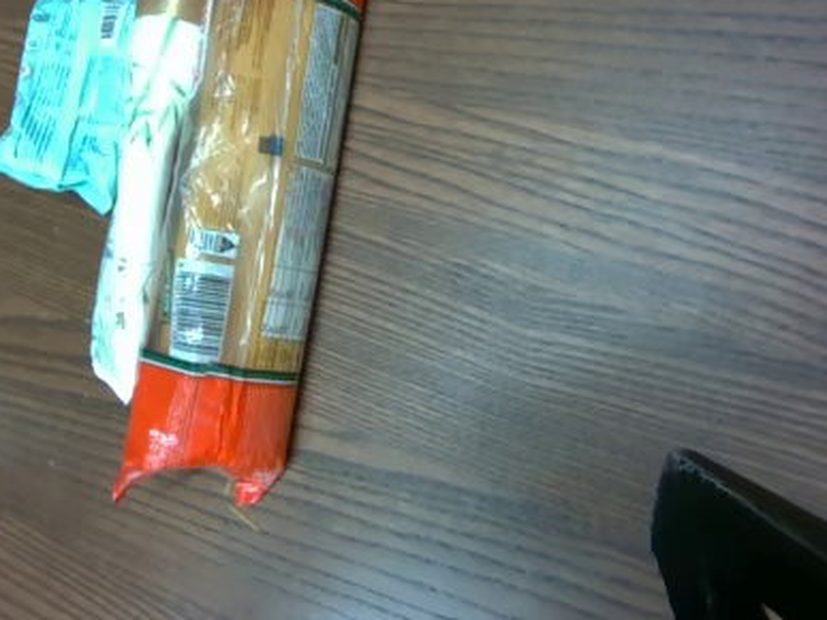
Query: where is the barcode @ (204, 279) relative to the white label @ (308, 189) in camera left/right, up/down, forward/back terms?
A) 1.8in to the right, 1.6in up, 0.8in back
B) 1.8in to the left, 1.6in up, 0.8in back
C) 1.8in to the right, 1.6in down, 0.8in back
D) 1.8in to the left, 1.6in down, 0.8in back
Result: D
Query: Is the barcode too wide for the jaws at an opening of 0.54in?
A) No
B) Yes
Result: B
